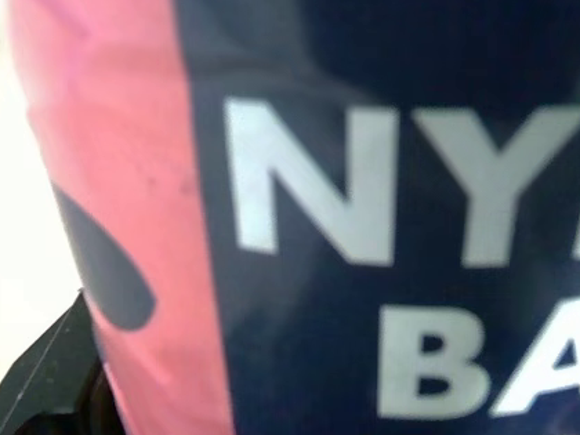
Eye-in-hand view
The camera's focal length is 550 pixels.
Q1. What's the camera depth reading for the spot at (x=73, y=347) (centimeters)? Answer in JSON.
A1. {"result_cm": 6.8}

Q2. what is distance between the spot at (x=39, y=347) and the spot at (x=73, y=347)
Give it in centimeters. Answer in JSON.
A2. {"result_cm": 0.5}

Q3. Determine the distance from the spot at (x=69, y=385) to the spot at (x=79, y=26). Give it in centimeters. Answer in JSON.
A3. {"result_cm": 3.9}

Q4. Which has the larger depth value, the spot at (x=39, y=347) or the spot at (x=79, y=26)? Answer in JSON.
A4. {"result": "spot at (x=39, y=347)"}

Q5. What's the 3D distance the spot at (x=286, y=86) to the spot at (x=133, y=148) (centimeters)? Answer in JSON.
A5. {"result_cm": 1.6}

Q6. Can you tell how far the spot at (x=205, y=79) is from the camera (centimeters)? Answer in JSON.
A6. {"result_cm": 4.4}

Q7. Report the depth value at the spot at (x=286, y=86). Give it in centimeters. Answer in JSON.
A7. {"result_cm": 4.2}

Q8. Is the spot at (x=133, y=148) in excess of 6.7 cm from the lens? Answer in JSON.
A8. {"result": false}

